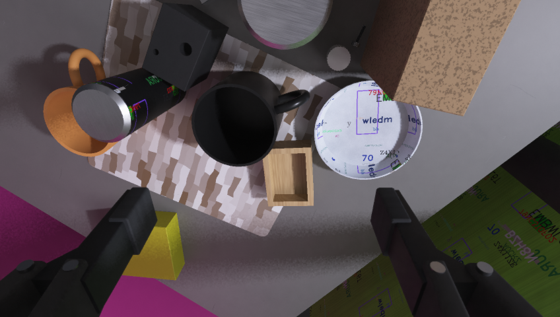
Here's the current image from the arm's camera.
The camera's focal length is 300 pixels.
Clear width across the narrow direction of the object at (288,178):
1.9 inches
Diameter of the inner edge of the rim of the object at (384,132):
4.7 inches
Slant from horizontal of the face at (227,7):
0 deg
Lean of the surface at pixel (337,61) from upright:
90 deg
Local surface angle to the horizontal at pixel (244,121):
0 deg
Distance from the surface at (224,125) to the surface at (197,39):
5.0 inches
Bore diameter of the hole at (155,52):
0.2 inches
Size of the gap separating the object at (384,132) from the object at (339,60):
0.7 inches
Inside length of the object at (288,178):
2.8 inches
